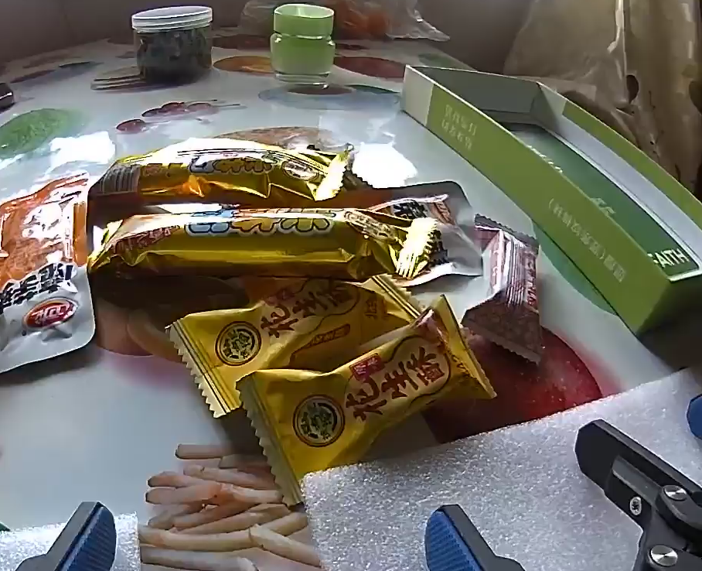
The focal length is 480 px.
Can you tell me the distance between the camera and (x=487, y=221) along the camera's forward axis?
0.223m

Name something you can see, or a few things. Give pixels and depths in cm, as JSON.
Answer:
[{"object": "snacks", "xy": [270, 269], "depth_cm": 15.9}, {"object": "orange-and-white pouch", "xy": [39, 285], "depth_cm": 15.8}]

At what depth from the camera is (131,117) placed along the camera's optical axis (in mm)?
298

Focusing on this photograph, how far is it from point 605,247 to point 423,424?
0.462 ft

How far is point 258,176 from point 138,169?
0.206ft

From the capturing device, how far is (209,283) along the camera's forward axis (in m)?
0.178

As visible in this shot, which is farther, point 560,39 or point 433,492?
point 560,39

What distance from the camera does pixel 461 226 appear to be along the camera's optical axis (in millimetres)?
225

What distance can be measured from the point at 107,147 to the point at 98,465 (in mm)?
216

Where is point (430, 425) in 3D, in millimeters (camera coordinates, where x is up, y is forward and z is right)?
(-44, 148, 26)

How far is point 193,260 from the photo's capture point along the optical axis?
16.1 cm

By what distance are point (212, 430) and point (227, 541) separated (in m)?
0.036

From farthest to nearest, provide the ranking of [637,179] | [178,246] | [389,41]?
1. [389,41]
2. [637,179]
3. [178,246]

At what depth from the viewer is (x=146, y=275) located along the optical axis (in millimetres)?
169

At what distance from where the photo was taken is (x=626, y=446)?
121mm

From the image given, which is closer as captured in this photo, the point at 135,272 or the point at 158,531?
the point at 158,531

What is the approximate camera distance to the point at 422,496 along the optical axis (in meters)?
0.124

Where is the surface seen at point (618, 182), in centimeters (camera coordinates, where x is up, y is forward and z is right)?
(9.3, 33.8, 21.7)
